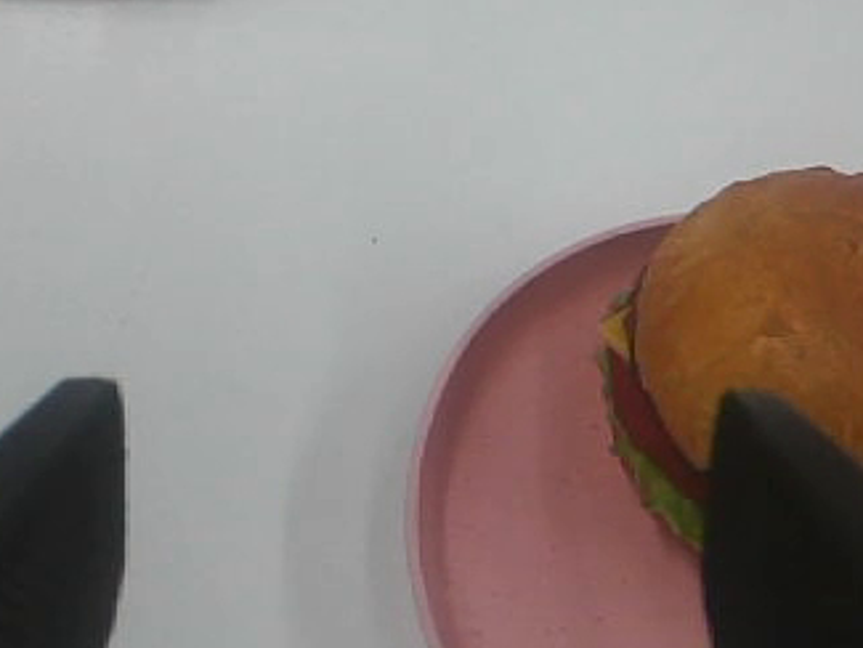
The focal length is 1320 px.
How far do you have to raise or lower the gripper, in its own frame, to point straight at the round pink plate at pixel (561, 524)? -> 0.150 meters down
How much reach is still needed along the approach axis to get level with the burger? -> around 0.153 meters
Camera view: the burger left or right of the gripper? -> right
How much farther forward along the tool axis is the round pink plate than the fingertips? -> around 0.191 meters
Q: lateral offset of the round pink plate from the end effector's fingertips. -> 0.039 meters right
